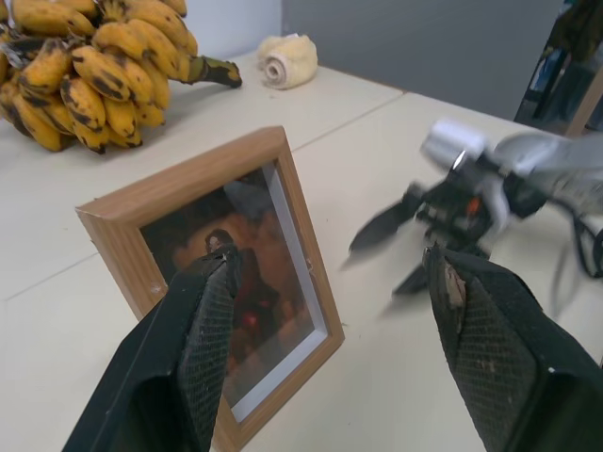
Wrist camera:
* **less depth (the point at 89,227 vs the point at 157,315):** the point at 157,315
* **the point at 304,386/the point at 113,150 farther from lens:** the point at 113,150
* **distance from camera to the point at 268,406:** 22.7 centimeters
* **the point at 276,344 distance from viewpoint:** 23.5 centimeters
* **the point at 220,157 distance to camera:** 18.2 centimeters
